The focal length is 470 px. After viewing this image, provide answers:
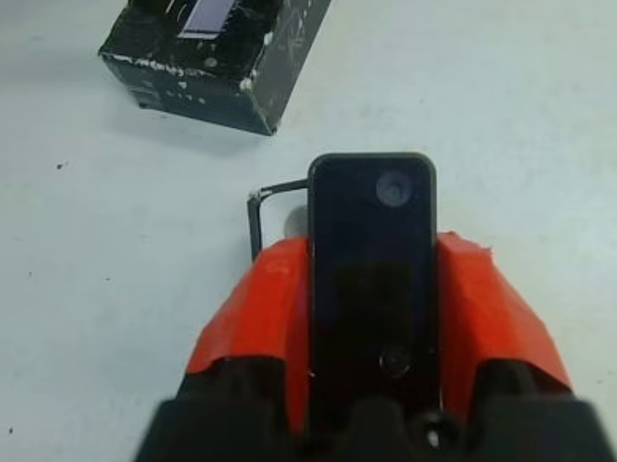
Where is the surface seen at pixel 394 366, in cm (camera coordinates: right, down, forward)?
(2.0, 3.1, 10.4)

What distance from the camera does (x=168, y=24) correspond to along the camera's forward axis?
160mm

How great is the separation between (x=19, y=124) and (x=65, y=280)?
0.225 ft

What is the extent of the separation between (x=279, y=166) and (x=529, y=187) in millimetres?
79

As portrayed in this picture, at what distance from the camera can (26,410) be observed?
0.479 feet

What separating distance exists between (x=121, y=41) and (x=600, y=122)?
0.15m

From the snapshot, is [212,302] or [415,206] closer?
[415,206]

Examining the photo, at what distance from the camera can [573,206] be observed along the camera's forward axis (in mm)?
133

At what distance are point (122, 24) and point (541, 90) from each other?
5.27 inches

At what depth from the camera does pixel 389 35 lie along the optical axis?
0.17 m

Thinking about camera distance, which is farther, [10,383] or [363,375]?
[10,383]

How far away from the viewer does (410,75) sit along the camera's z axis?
0.16m

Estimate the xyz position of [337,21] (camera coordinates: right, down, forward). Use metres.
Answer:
(0.011, -0.074, 0.180)

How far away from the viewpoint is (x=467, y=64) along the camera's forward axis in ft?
0.53

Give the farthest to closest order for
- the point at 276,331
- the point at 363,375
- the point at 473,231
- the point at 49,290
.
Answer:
the point at 49,290 > the point at 473,231 > the point at 363,375 > the point at 276,331

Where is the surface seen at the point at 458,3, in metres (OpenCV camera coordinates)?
(0.053, -0.080, 0.172)

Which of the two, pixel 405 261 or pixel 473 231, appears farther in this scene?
pixel 473 231

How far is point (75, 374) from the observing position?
0.483ft

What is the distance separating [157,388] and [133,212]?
2.32 inches

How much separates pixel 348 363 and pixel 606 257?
81mm

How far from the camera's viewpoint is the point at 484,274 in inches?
3.62

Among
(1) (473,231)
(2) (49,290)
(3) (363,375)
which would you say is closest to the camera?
(3) (363,375)

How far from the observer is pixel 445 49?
0.17 m
